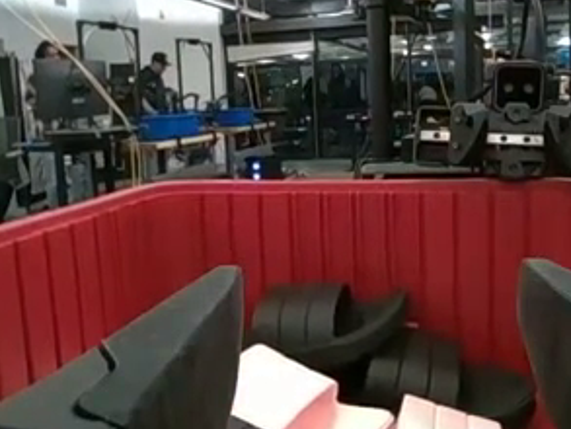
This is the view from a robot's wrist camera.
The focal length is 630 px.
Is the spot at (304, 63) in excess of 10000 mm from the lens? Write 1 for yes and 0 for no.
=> 0
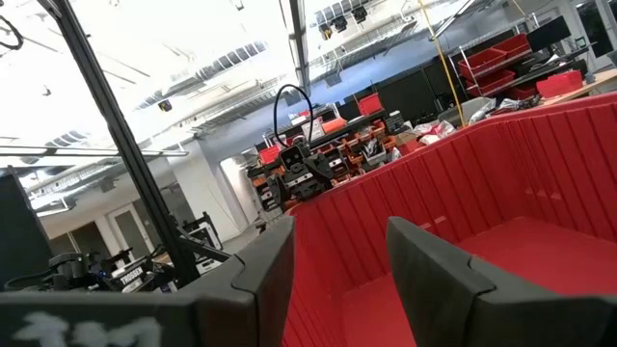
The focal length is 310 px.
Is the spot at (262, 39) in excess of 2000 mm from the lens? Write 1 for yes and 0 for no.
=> 1
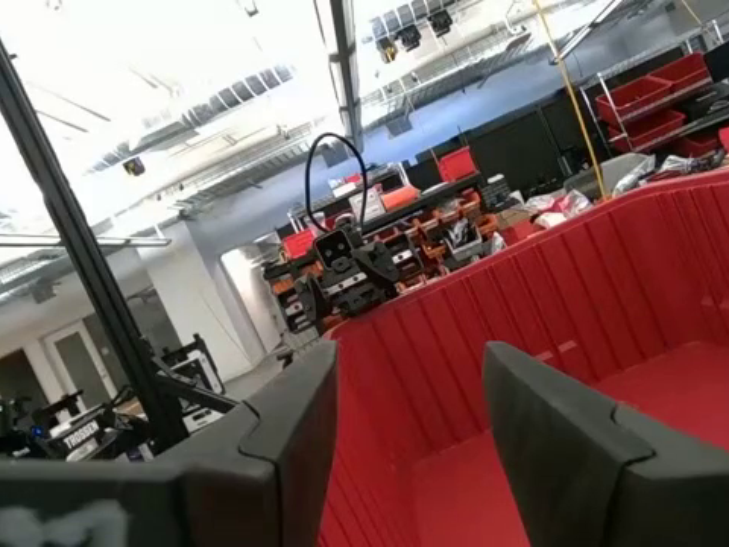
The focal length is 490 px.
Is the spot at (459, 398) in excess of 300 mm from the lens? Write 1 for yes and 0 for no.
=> 1
